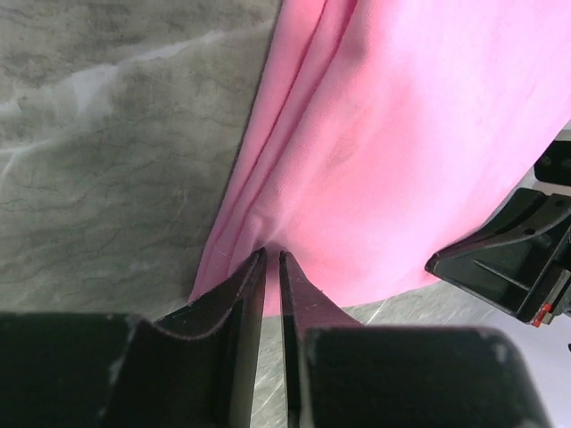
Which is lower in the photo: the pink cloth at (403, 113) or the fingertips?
The fingertips are lower in the photo.
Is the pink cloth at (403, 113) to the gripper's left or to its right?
Looks like right.
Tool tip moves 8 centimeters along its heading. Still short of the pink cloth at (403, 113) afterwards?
No
